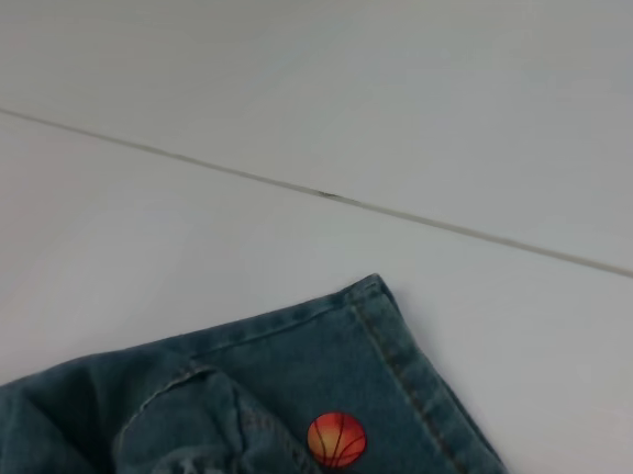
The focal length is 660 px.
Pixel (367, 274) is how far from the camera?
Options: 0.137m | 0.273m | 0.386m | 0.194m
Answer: 0.386m
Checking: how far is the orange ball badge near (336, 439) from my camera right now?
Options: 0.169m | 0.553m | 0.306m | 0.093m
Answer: 0.306m
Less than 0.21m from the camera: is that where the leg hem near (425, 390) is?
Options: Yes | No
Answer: No
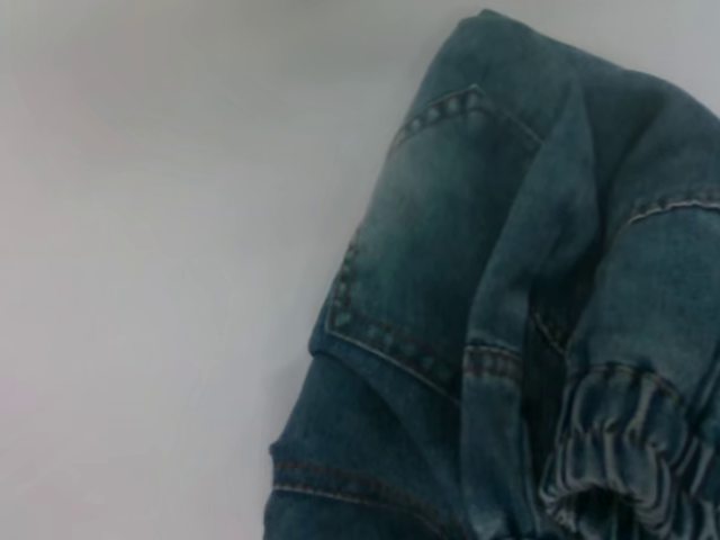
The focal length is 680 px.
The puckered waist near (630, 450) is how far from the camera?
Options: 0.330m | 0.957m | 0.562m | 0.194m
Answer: 0.194m
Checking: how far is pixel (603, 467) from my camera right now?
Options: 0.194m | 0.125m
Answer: 0.194m
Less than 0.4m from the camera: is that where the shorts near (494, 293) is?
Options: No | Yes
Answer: Yes
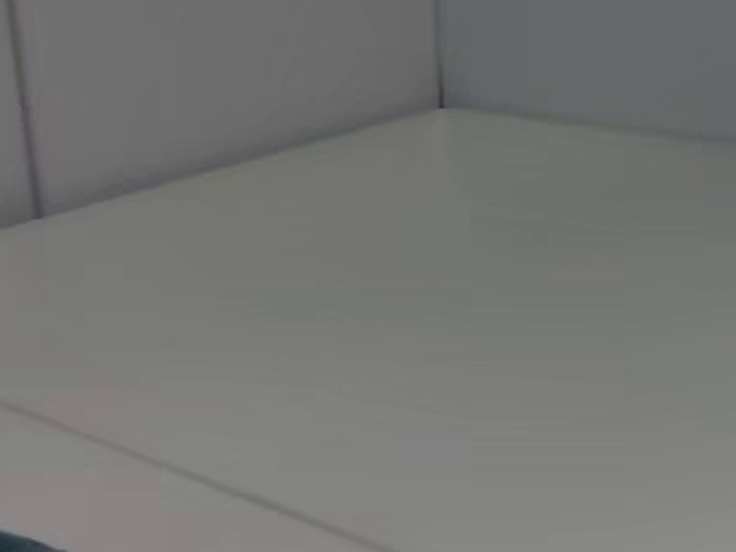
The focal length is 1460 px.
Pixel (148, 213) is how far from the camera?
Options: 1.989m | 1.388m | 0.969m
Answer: 0.969m
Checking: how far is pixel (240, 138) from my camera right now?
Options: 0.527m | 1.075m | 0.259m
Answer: 1.075m
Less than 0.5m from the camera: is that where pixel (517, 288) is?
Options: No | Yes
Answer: No
